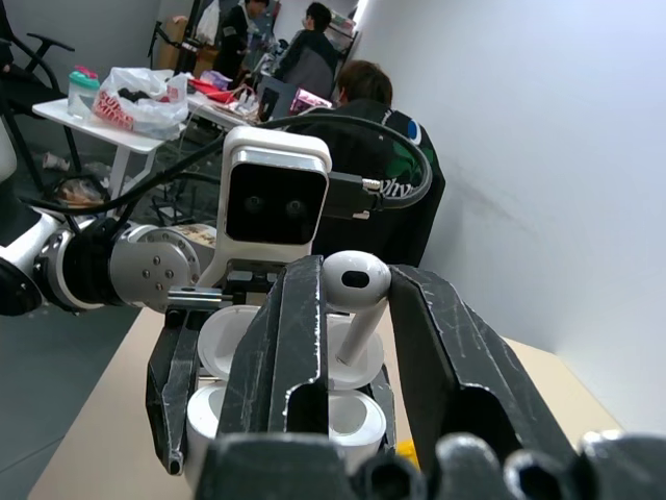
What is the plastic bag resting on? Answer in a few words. A small white table
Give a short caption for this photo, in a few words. Robot gripper holding a white earbud
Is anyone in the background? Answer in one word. Yes
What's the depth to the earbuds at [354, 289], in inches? 3.8
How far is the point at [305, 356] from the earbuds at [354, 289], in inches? 1.5
